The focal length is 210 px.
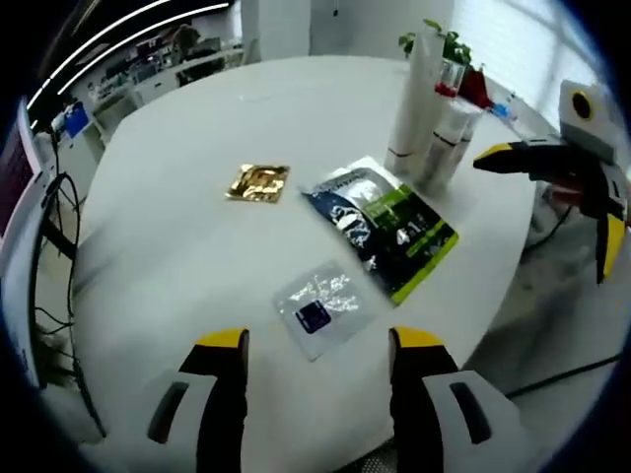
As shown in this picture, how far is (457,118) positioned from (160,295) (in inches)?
13.69

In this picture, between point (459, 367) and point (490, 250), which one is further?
point (490, 250)

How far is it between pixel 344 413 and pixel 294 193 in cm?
22.3

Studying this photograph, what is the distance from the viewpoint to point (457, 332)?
15.0cm

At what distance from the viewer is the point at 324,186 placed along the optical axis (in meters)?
0.235

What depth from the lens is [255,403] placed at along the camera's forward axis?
11.7 centimetres

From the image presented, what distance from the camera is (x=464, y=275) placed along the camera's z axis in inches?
7.18

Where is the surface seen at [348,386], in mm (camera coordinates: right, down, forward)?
(22, 117, 129)

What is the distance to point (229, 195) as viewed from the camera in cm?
23.0

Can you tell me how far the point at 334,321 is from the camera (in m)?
0.159

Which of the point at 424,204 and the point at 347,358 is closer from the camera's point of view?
the point at 347,358

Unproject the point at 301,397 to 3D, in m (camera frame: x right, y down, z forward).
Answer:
(-0.014, 0.123, 0.123)

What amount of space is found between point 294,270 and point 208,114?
1.408 ft

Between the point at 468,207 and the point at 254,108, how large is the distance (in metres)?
0.438

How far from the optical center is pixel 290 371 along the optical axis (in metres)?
0.135

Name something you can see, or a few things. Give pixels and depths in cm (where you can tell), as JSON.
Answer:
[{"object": "clear sachet", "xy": [320, 307]}, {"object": "dark green-edged pouch", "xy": [385, 225], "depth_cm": 20.8}, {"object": "round white table", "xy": [177, 227], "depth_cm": 20.3}, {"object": "gold sachet", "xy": [258, 182], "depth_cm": 23.9}]

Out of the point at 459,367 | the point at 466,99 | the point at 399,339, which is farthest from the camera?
the point at 466,99

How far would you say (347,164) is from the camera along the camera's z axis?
267 millimetres
